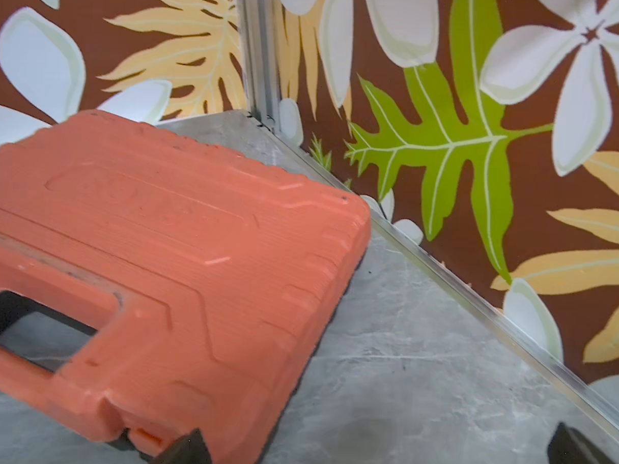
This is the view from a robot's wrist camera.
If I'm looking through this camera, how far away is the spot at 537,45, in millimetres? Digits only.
204
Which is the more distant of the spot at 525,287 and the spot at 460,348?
spot at 525,287
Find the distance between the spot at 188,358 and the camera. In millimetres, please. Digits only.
163
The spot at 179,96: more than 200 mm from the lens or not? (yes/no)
yes
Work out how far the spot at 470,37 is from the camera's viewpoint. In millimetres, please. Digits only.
242
